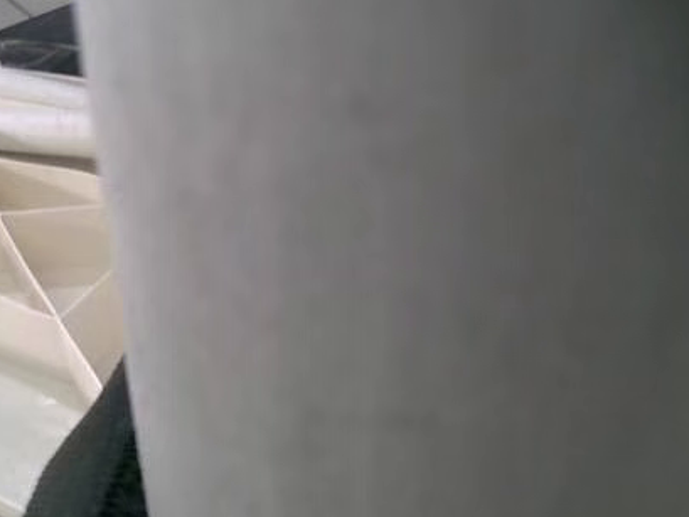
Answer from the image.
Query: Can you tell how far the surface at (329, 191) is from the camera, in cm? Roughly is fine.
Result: 4
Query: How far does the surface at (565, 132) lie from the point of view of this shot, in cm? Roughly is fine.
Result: 4
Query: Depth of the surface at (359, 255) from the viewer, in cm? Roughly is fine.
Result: 5
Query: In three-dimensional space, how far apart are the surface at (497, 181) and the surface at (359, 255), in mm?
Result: 10
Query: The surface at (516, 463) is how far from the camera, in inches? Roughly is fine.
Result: 2
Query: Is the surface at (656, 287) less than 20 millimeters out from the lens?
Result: No
